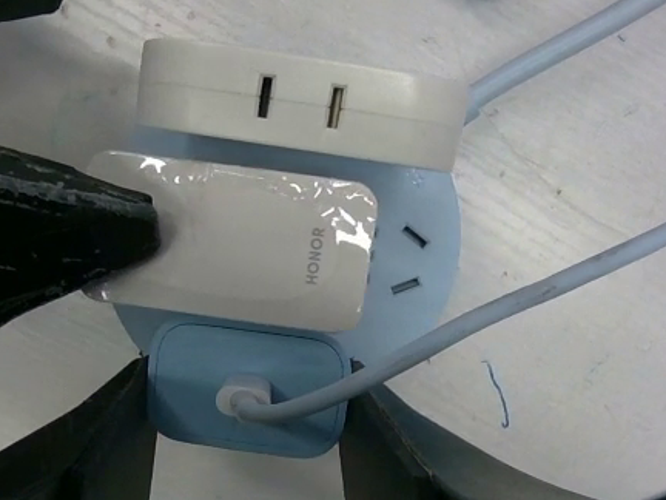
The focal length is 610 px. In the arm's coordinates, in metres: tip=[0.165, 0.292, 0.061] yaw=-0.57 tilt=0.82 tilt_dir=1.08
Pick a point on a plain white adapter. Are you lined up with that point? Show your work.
Plain white adapter: pixel (262, 246)
Where the gripper would land if lowered vertically: (247, 375)
Offset right in the picture ≈ 0.007 m
Offset up in the picture ≈ 0.030 m
Picture right, in the arm's axes = (cos(yaw), sin(yaw)) = (cos(-0.57), sin(-0.57)) = (0.842, -0.540)
Picture up, in the arm's axes = (-sin(yaw), cos(yaw)) = (0.540, 0.842)
Move = offset right × picture right + offset up × picture up = 0.007 × (0.842, -0.540) + 0.030 × (0.540, 0.842) = (0.022, 0.021) m
Target = tip + move = (0.165, 0.292) + (0.022, 0.021) = (0.187, 0.313) m
Distance to move = √(0.022² + 0.021²) = 0.030 m
Lined up (within 0.02 m)? 0.030 ≥ 0.02, so no
